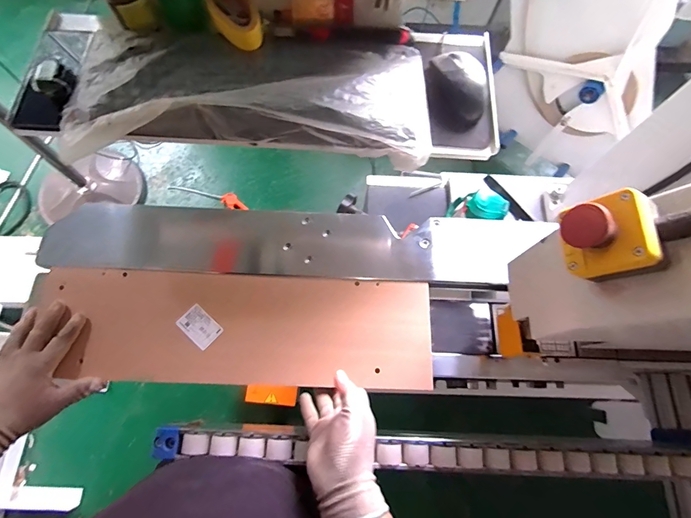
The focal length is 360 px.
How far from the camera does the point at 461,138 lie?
0.486 metres

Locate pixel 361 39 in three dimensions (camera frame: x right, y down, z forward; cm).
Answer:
(2.1, -30.2, 50.1)

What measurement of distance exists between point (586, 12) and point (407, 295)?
3.943 feet

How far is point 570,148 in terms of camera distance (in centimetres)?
148.6

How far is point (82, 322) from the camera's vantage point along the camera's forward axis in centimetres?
51.3

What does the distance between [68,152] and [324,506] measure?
1.648 ft

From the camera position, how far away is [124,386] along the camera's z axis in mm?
1340

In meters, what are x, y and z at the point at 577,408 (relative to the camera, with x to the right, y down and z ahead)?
(0.759, 0.490, 1.190)

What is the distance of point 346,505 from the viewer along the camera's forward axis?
366 millimetres

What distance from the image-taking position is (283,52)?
0.512m

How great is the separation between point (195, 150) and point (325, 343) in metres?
1.450

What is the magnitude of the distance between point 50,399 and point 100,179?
1366 mm

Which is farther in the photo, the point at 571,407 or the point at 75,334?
the point at 571,407

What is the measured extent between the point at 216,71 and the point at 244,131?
0.109 m

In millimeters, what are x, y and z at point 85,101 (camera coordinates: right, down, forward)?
(-322, -195, 451)

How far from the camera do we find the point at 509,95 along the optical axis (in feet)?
5.151

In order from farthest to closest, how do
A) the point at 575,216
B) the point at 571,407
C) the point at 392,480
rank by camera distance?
the point at 392,480
the point at 571,407
the point at 575,216

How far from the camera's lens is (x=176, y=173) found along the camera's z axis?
1.600 m

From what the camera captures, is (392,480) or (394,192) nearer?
(394,192)

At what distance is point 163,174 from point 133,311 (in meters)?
1.247

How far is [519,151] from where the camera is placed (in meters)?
1.690

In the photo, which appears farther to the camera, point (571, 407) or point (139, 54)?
point (571, 407)

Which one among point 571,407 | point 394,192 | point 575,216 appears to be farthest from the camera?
point 571,407
